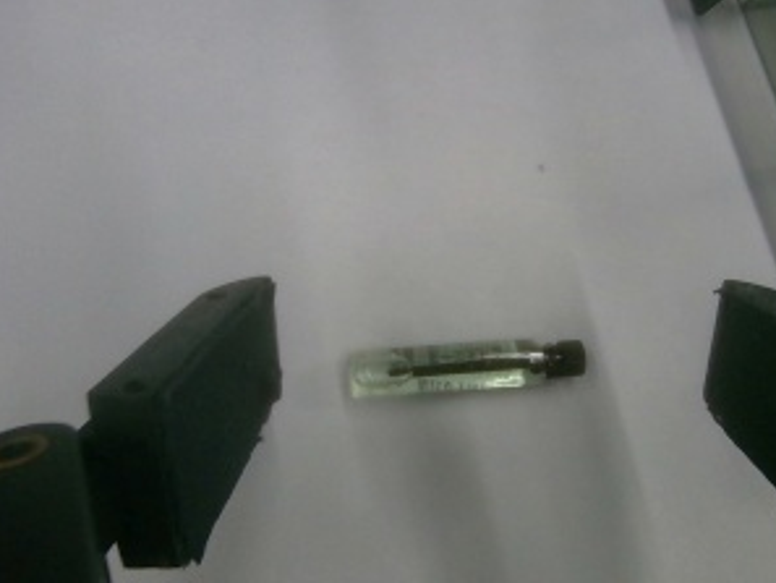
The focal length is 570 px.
Need depth of the small vial seen at (484, 367) from the camera. I need it in inches. No need to be exact. Leave out the unit.
5
how long is the small vial seen at (484, 367)
I need it in inches. No need to be exact. Leave out the unit.
2
Could a parallel gripper set to 0.9 inches close around the small vial seen at (484, 367)?
yes
